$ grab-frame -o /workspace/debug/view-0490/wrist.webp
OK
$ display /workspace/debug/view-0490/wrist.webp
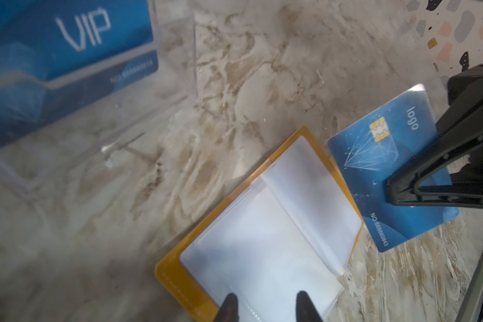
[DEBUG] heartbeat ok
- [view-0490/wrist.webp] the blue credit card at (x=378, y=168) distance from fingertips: 9.2 centimetres.
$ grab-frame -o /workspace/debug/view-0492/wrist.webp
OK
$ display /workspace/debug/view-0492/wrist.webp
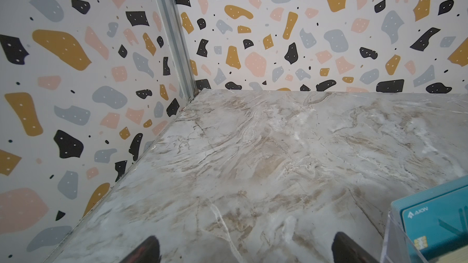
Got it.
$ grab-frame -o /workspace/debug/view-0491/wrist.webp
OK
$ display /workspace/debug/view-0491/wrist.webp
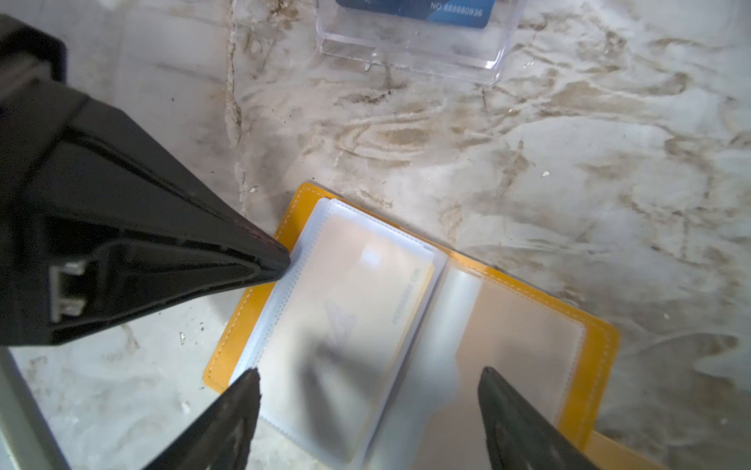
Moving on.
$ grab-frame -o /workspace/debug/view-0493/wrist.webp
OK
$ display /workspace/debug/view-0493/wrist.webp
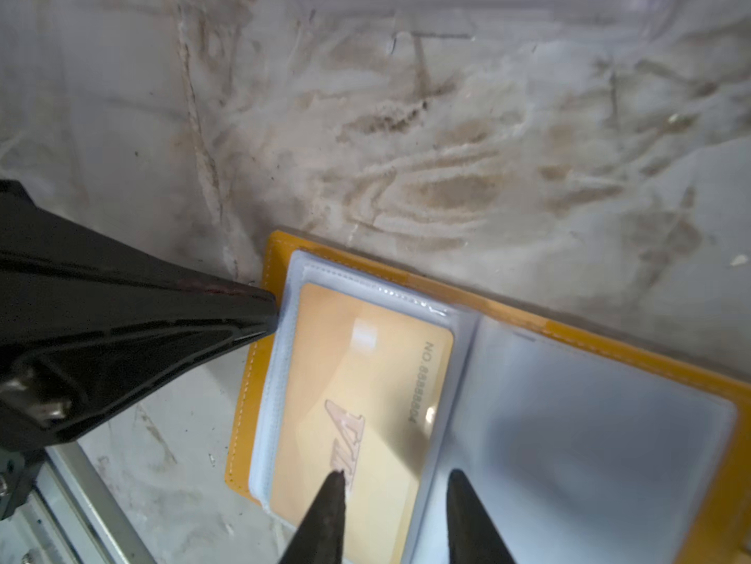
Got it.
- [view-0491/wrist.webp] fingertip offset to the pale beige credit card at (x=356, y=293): Left 0.4 centimetres, up 1.1 centimetres, forward 3.3 centimetres.
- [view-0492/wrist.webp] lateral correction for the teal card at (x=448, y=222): Right 15.6 centimetres.
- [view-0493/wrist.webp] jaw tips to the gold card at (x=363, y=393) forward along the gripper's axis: 2.7 centimetres.
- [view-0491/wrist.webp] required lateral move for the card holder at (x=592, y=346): Right.
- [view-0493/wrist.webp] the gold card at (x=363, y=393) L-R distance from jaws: Left 0.9 centimetres.
